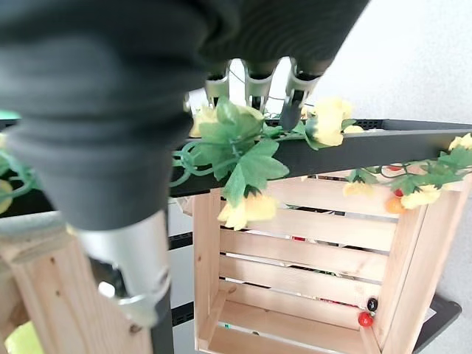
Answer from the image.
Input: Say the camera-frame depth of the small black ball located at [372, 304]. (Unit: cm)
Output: The depth is 54cm.
